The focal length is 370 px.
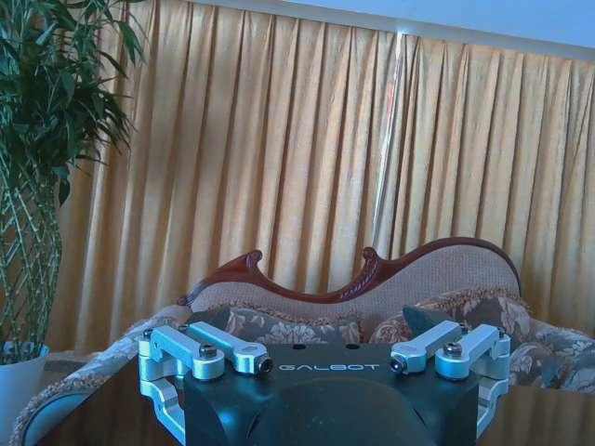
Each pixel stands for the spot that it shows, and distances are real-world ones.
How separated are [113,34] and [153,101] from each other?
472 mm

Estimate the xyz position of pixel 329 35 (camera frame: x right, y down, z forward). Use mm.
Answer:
(199, -1230, 2327)

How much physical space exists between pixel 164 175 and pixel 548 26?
236.4 cm

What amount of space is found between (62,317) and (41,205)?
0.953 m

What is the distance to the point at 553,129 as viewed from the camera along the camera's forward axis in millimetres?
2449

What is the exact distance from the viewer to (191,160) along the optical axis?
2.291m

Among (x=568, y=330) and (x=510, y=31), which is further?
(x=510, y=31)

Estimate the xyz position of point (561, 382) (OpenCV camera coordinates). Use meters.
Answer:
(0.858, 0.503, 1.181)

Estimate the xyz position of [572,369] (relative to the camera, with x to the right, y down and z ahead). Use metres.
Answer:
(0.895, 0.463, 1.187)

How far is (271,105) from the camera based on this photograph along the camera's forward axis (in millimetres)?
2313

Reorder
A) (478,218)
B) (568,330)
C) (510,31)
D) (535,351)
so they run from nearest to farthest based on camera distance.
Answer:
1. (535,351)
2. (568,330)
3. (510,31)
4. (478,218)

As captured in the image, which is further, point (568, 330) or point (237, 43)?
point (237, 43)

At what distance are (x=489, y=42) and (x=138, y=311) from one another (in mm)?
2822

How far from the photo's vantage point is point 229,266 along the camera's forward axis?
176.9 centimetres

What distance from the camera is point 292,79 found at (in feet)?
7.596

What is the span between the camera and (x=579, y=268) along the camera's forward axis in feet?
8.067

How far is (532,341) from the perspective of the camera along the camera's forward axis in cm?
149.1

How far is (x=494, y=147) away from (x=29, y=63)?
257.6 cm

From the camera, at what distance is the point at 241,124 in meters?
2.305

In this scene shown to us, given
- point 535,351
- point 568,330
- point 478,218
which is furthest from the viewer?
point 478,218

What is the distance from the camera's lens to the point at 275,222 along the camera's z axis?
2320mm

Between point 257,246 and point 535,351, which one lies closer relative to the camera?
point 535,351

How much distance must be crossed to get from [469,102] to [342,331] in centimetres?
180.9
